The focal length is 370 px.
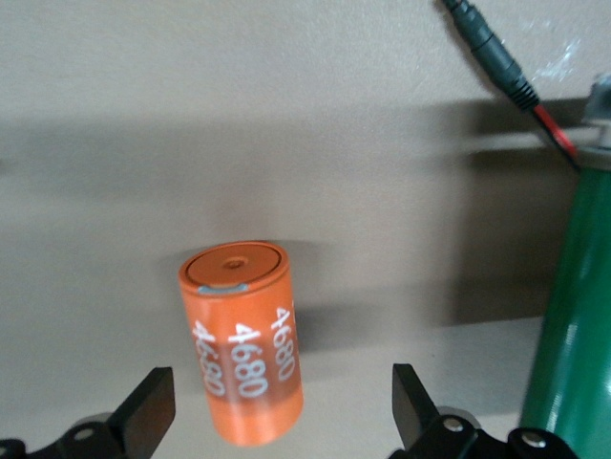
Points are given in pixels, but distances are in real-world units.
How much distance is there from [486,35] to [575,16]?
0.041 m

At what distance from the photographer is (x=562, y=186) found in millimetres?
177

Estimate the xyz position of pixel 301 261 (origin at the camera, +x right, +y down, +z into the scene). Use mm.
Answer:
(-4, 13, 179)

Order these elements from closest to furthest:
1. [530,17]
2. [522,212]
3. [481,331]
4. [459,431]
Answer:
[459,431], [530,17], [522,212], [481,331]

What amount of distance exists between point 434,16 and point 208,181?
0.372 feet

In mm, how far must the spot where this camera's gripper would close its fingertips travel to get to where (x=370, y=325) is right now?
56

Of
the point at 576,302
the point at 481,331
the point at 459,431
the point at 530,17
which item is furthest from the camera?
the point at 481,331

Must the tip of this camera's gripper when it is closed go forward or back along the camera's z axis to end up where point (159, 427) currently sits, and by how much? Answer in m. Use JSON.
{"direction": "back", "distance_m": 0.027}

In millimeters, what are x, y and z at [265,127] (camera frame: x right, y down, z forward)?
(-18, -44, 154)

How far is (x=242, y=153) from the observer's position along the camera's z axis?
157 millimetres

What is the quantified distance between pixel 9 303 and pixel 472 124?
227mm

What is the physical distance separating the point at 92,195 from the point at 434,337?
185 millimetres

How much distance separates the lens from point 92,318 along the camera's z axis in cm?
17.8

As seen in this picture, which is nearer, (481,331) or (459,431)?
(459,431)

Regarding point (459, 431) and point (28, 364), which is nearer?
point (459, 431)

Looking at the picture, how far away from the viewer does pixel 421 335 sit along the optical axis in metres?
0.203

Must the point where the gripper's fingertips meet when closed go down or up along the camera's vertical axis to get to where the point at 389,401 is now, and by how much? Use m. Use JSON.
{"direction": "down", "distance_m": 0.037}

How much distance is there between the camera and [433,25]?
0.479ft

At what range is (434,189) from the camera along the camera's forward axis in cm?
17.2

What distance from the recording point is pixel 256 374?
15.0 centimetres

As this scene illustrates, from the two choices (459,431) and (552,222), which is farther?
(552,222)

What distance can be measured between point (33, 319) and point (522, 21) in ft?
0.833

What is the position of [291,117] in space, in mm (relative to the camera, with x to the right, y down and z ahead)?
(-7, -48, 154)

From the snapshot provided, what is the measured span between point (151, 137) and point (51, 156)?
41mm

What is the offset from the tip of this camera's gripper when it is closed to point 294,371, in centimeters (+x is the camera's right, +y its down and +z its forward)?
(0.4, 0.0, 0.2)

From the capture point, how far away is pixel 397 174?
0.550ft

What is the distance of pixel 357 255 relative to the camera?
0.594 feet
